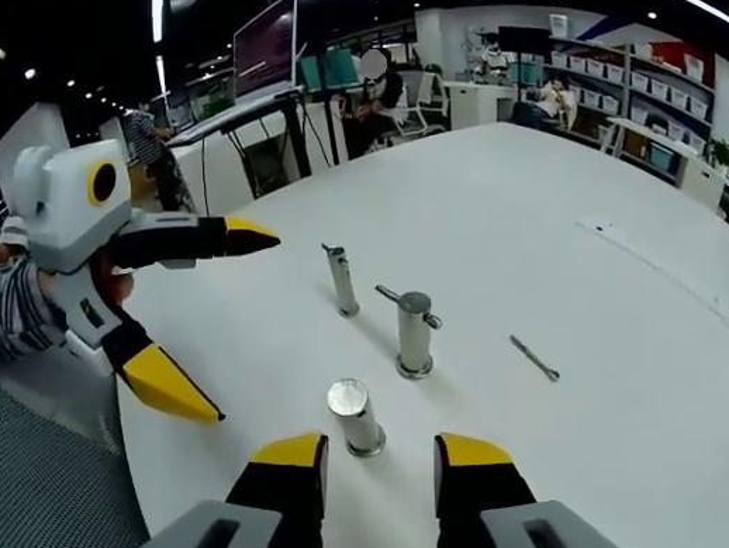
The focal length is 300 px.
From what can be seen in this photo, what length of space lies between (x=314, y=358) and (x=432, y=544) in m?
0.160

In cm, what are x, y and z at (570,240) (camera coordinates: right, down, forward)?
(25.5, -4.9, 30.6)

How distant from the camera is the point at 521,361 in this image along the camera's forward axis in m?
0.195

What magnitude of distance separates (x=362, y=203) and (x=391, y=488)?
36.6 cm

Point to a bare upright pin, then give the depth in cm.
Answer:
(351, 414), 12.0 cm

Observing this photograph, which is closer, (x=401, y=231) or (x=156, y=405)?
(x=156, y=405)

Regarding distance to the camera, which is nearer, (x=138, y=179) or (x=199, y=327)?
(x=199, y=327)

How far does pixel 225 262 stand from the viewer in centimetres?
35.7

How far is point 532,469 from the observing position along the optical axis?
13.1 cm

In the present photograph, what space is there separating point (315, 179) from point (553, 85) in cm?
433.9

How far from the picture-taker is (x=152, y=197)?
3.388m

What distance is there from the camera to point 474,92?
2.674 m

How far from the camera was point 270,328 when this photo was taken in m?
0.255

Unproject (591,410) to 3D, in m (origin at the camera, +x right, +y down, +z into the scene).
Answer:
(0.163, 0.092, 0.149)

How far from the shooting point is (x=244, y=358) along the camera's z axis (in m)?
0.231

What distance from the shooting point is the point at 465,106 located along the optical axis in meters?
2.846

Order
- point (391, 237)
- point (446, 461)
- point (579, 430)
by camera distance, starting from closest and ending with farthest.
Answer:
point (446, 461)
point (579, 430)
point (391, 237)

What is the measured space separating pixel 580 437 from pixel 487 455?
0.435 feet
